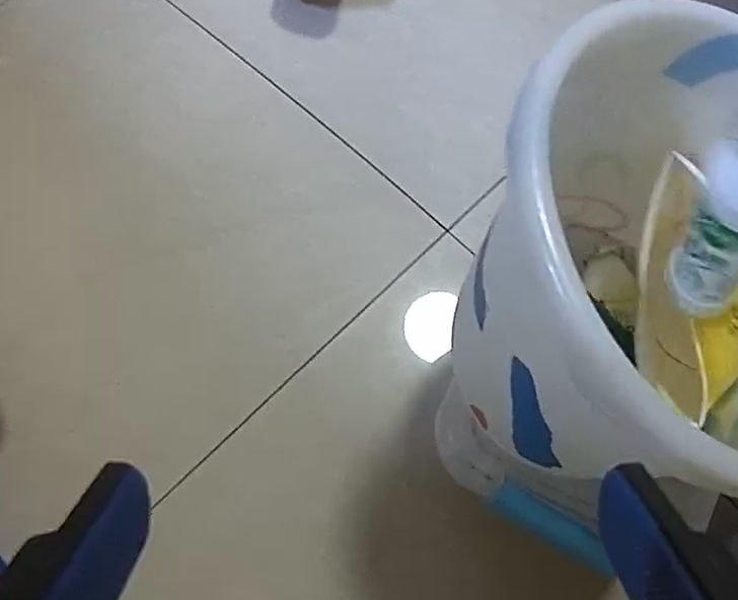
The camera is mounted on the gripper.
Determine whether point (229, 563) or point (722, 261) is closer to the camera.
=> Point (722, 261).
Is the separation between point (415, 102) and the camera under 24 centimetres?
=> Nope.
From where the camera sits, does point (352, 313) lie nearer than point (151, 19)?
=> Yep.
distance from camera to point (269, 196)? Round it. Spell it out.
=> Fifty-two centimetres.
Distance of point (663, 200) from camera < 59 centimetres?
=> Yep.
